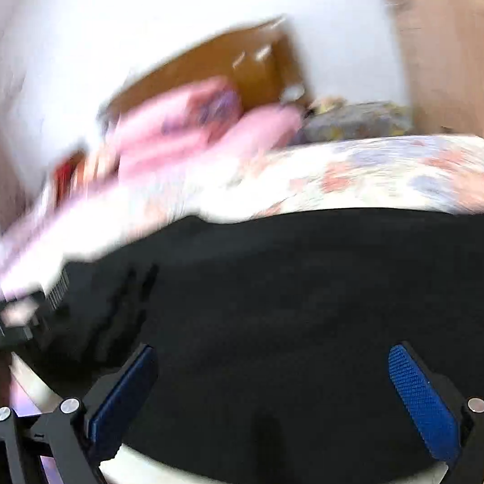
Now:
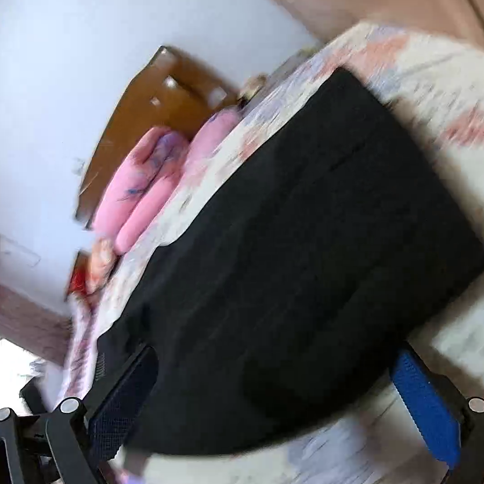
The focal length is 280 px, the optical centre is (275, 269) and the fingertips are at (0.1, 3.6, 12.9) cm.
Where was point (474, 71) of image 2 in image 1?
out of view
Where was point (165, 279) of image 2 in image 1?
[193, 260]
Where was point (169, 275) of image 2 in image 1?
[200, 259]
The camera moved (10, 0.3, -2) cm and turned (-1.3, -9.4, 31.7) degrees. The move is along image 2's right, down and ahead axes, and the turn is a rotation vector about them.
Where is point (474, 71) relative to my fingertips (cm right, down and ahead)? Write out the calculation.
In image 1: out of view, so can't triangulate
Estimated depth ≈ 12.9 cm
Right of the camera ≈ 15.0 cm
Down from the camera ≈ -15.0 cm
From the fingertips = (right, down, depth) - fingertips = (15.0, -15.0, 12.9) - (0.1, 3.6, 12.9) = (14.9, -18.6, 0.0) cm
If I closed now, would that point be between the fingertips? no
